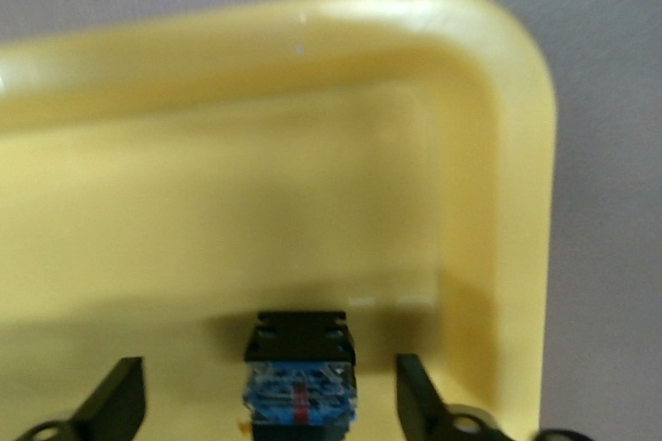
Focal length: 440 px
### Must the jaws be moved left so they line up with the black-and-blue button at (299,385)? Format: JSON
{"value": false}

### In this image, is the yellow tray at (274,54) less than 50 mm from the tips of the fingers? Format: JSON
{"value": false}

